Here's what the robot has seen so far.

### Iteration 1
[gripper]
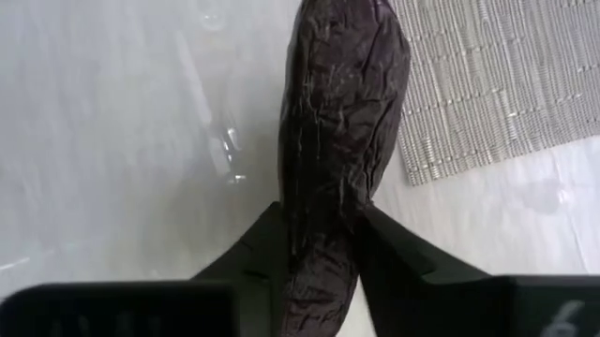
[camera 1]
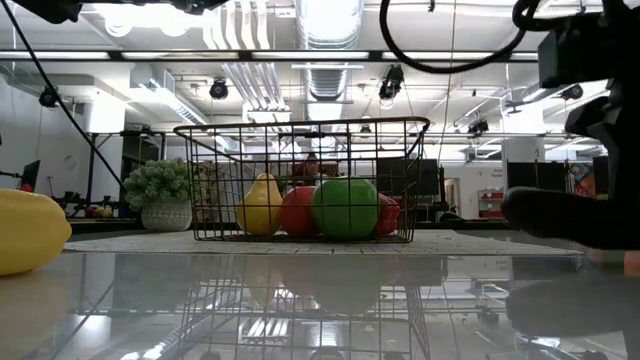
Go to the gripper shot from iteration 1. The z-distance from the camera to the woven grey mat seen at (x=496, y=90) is 5 inches.

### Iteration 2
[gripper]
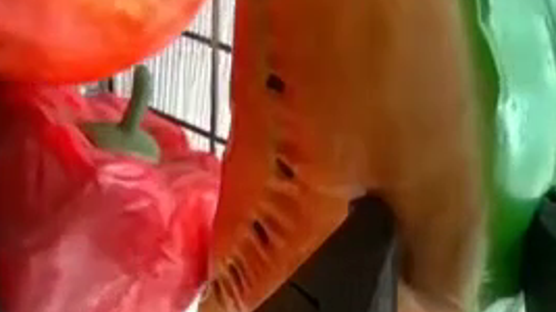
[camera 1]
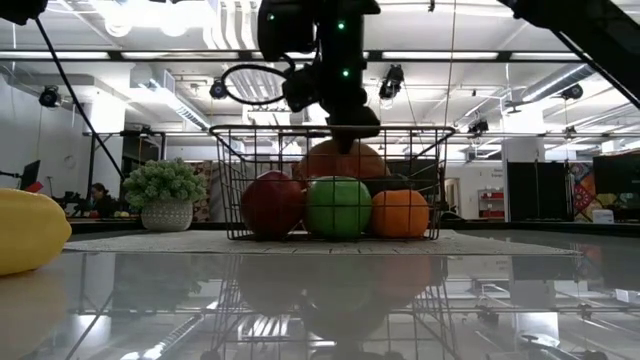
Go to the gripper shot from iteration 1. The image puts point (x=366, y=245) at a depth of 3 inches.
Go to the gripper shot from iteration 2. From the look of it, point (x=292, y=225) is 5 inches from the camera.

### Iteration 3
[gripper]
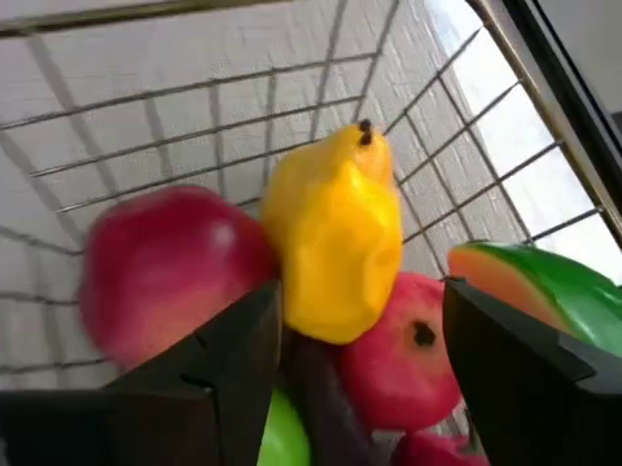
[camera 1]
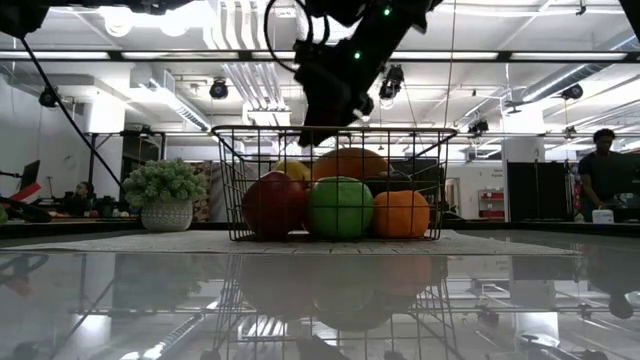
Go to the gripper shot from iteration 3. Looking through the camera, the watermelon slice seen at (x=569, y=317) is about 5 inches away.
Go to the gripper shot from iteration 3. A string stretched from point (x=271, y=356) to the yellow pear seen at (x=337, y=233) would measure 2 inches.
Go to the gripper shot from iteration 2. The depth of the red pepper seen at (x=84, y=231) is 6 inches.
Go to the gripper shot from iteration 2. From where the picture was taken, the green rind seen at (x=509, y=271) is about 4 inches away.
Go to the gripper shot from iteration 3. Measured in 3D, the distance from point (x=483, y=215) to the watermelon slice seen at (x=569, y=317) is 6 inches.
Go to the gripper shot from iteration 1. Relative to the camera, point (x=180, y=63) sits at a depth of 5 inches.
